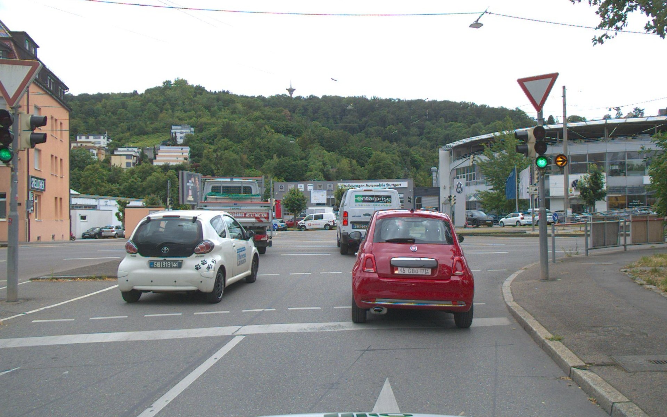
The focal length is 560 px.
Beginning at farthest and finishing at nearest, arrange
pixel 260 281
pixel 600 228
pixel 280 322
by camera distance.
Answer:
1. pixel 600 228
2. pixel 260 281
3. pixel 280 322

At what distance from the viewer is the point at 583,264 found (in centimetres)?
1373

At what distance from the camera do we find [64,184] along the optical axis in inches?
2030

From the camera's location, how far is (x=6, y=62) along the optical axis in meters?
9.15

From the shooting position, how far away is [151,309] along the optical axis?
8607 millimetres

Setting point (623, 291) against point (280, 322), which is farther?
point (623, 291)

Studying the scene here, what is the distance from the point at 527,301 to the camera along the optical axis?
9.04m

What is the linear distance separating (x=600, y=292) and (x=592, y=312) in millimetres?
1941

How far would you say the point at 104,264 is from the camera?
552 inches

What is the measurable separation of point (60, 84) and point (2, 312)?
4812 centimetres

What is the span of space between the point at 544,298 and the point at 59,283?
927cm

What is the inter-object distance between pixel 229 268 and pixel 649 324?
6.16 metres

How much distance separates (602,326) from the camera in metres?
6.75

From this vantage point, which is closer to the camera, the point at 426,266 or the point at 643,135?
the point at 426,266

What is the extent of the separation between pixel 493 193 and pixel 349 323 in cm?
7076

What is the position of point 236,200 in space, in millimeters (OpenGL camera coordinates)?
(-3219, 137, -17637)

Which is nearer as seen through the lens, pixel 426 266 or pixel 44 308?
pixel 426 266

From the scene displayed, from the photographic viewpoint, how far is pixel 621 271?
11.8 metres

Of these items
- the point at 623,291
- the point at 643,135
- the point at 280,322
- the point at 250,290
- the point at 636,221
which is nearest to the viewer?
the point at 280,322

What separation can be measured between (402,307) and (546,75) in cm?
677

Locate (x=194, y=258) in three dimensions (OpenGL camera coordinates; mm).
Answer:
(-2192, -759, -8478)

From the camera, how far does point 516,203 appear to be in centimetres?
7189

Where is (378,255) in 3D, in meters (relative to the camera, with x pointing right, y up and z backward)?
(0.50, -0.60, -7.08)
